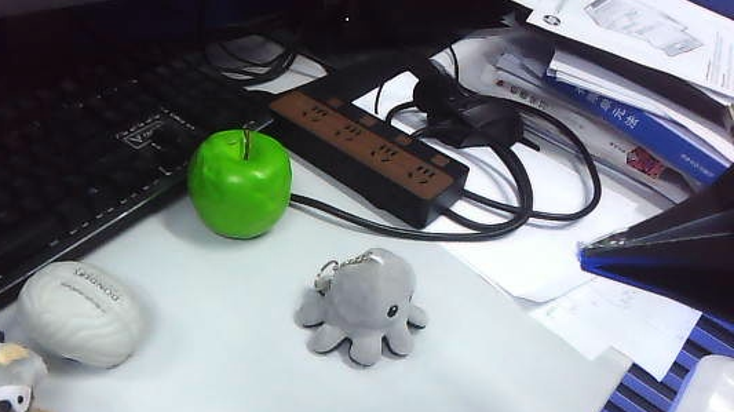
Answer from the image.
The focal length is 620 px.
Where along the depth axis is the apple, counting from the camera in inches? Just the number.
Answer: 17.8
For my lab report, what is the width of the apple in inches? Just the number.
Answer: 3.0
